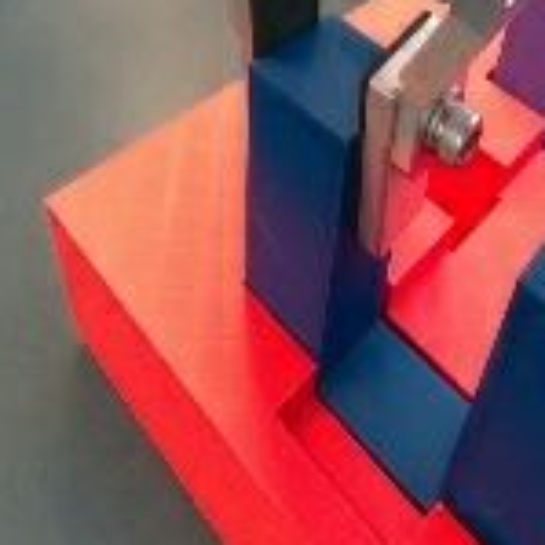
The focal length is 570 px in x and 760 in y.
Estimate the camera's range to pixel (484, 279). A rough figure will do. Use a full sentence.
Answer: From the viewpoint of this photo, pixel (484, 279) is 19 centimetres away.
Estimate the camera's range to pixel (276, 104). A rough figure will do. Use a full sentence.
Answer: From the viewpoint of this photo, pixel (276, 104) is 13 centimetres away.
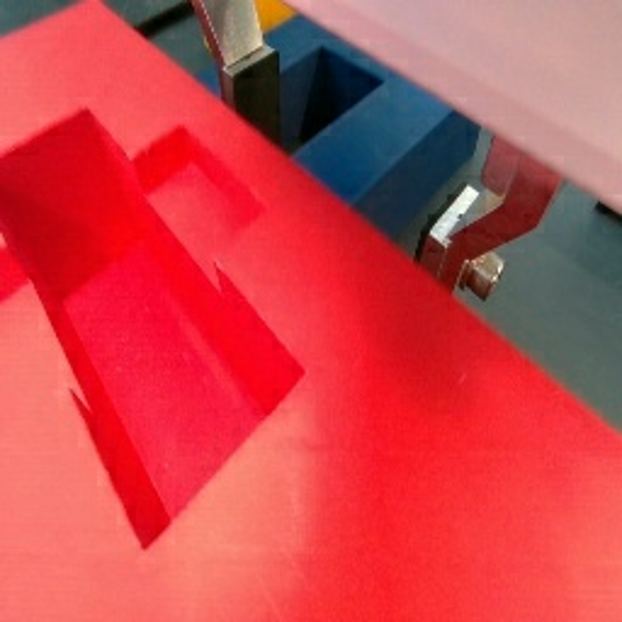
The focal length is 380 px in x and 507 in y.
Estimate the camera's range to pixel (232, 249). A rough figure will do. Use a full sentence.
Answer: From the viewpoint of this photo, pixel (232, 249) is 9 centimetres away.
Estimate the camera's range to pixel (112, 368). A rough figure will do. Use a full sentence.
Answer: From the viewpoint of this photo, pixel (112, 368) is 13 centimetres away.
